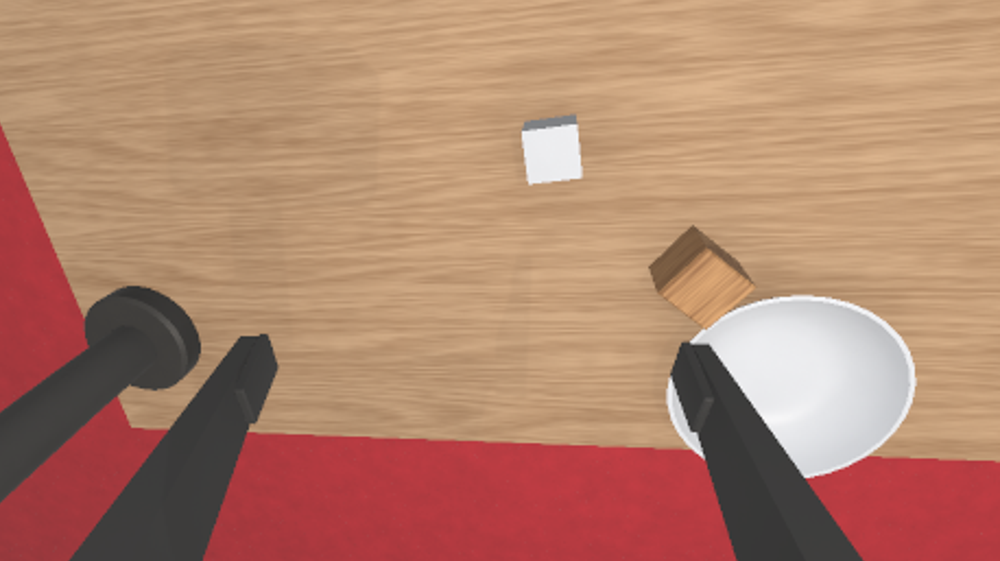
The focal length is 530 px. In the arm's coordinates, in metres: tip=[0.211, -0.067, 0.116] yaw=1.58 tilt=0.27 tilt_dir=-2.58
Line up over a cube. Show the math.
Cube: at (551, 149)
Going straight down, the gripper lands at: (526, 155)
Gap right in the picture ≈ 0.015 m
Gap up in the picture ≈ 0.012 m
Picture right, in the arm's axes = (cos(yaw), sin(yaw)) = (cos(1.58), sin(1.58)) = (-0.009, 1.000)
Picture up, in the arm's axes = (-sin(yaw), cos(yaw)) = (-1.000, -0.009)
Move = gap right * picture right + gap up * picture up = 0.015 * (-0.009, 1.000) + 0.012 * (-1.000, -0.009) = (-0.012, 0.015) m
Goal = tip + move = (0.211, -0.067) + (-0.012, 0.015) = (0.199, -0.052) m
Length of the move = sqrt((-0.012)^2 + 0.015^2) = 0.019 m
Lined up before the move (within 0.02 m)? 0.019 < 0.02, so yes
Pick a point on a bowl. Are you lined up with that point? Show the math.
Bowl: at (813, 376)
Going straight down, the gripper lands at: (526, 155)
Gap right in the picture ≈ 0.203 m
Gap up in the picture ≈ -0.142 m
Picture right, in the arm's axes = (cos(yaw), sin(yaw)) = (cos(1.58), sin(1.58)) = (-0.009, 1.000)
Picture up, in the arm's axes = (-sin(yaw), cos(yaw)) = (-1.000, -0.009)
Move = gap right * picture right + gap up * picture up = 0.203 * (-0.009, 1.000) + (-0.142) * (-1.000, -0.009) = (0.140, 0.204) m
Goal = tip + move = (0.211, -0.067) + (0.140, 0.204) = (0.351, 0.137) m
Length of the move = sqrt(0.140^2 + 0.204^2) = 0.247 m
Lined up (within 0.02 m)? 0.247 >= 0.02, so no
